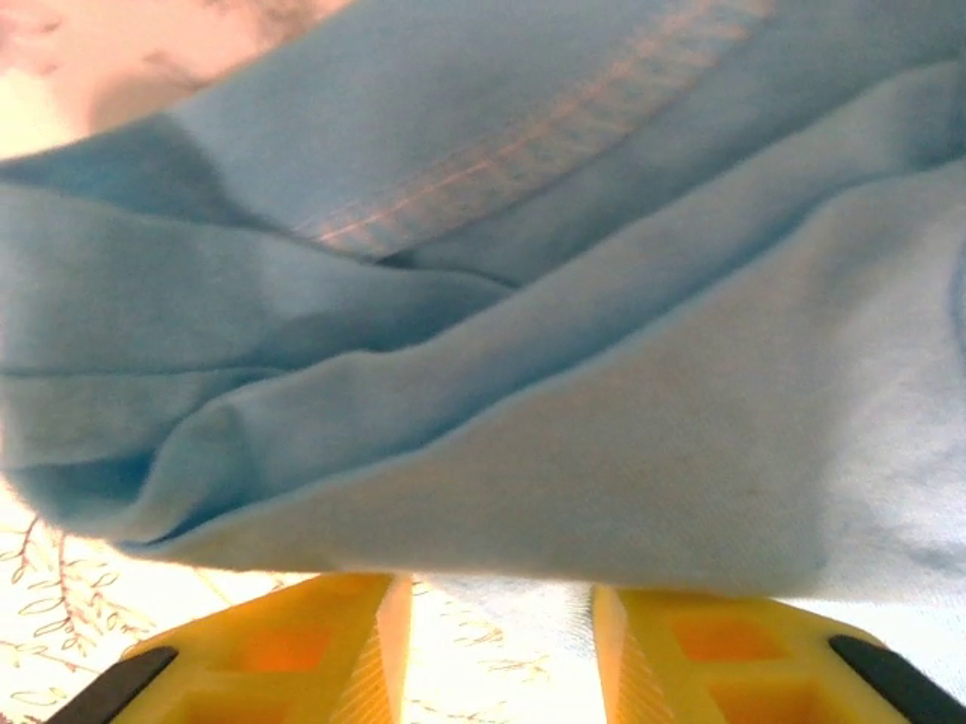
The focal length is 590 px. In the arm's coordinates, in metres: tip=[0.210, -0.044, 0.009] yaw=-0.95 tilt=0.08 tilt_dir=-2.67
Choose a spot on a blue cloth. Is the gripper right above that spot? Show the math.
Blue cloth: pixel (575, 290)
Going straight down, the gripper lands at: (499, 577)
Offset right in the picture ~ 0.010 m
Offset up in the picture ~ 0.050 m
Picture right, in the arm's axes = (cos(yaw), sin(yaw)) = (cos(-0.95), sin(-0.95)) = (0.582, -0.813)
Picture up, in the arm's axes = (-sin(yaw), cos(yaw)) = (0.813, 0.582)
Move = offset right * picture right + offset up * picture up = 0.010 * (0.582, -0.813) + 0.050 * (0.813, 0.582) = (0.046, 0.021) m
New position = tip + move = (0.210, -0.044) + (0.046, 0.021) = (0.256, -0.023) m
Distance to move = sqrt(0.046**2 + 0.021**2) = 0.051 m
Lined up (within 0.02 m)? 0.051 >= 0.02, so no
